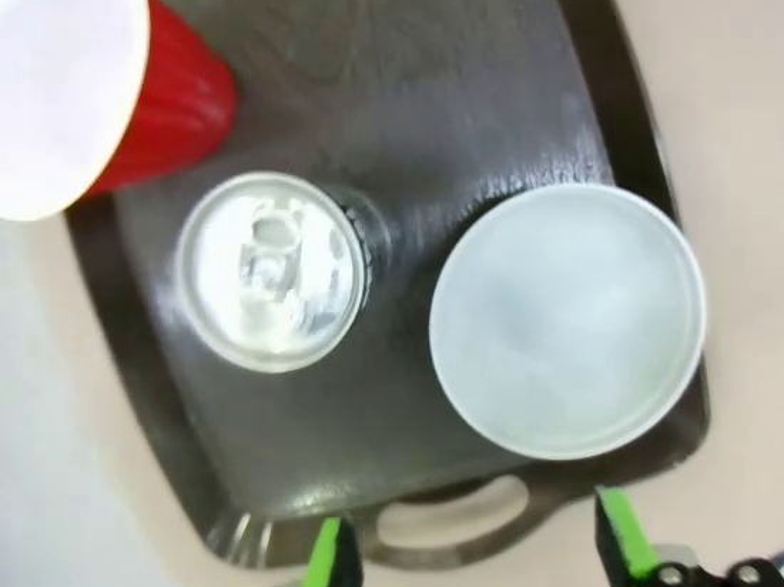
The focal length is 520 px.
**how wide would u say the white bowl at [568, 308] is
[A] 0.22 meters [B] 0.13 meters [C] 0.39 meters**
[B] 0.13 meters

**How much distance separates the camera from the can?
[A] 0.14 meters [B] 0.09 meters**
[A] 0.14 meters

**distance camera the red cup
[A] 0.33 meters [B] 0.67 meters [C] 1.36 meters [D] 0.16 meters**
[D] 0.16 meters

